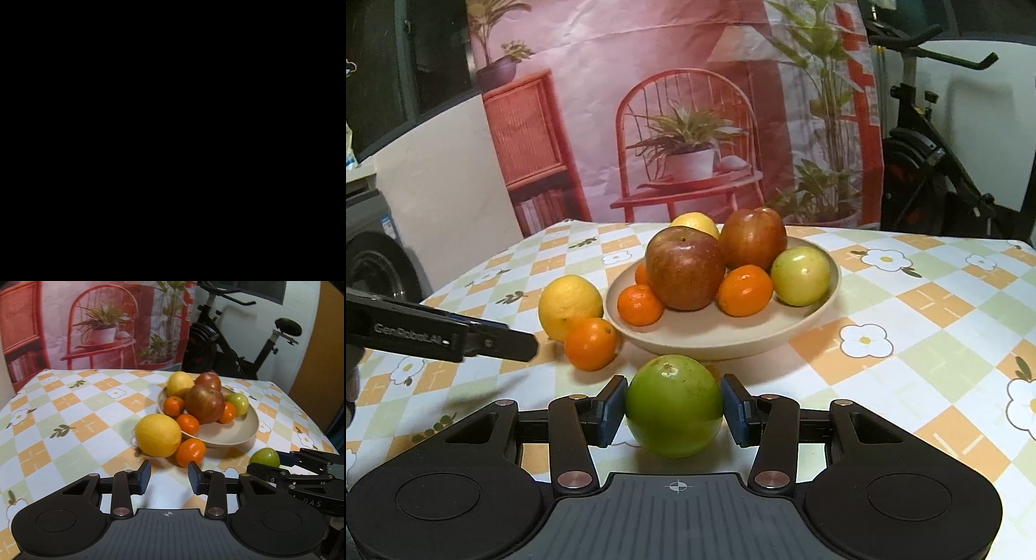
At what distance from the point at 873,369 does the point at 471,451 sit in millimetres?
209

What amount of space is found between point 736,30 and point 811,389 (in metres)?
1.00

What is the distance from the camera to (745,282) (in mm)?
244

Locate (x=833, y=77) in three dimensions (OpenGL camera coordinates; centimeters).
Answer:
(47.3, 67.5, -89.0)

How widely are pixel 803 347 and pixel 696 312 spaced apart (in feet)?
0.30

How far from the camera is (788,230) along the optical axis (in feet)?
1.40

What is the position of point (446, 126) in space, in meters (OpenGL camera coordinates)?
(-0.913, 0.609, -0.926)

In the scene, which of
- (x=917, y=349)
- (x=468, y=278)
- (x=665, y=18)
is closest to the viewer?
(x=917, y=349)

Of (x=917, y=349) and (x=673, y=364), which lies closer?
(x=673, y=364)

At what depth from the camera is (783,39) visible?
81.4cm

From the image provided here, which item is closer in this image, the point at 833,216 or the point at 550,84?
the point at 550,84

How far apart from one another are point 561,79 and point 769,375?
90.1cm

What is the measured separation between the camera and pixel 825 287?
238mm

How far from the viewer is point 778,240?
29.5 cm

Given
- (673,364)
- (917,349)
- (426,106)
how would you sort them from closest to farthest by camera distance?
(673,364) → (917,349) → (426,106)

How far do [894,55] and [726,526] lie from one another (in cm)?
150.5

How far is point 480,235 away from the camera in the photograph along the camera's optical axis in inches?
44.37

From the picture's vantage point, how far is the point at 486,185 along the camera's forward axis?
3.491 ft

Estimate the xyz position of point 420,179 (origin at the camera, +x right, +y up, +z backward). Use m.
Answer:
(-1.055, 0.424, -0.962)

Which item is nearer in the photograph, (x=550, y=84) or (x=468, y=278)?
(x=468, y=278)

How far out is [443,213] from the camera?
104.3cm

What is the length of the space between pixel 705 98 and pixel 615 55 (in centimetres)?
28.0

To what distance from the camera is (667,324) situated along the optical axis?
0.26 metres
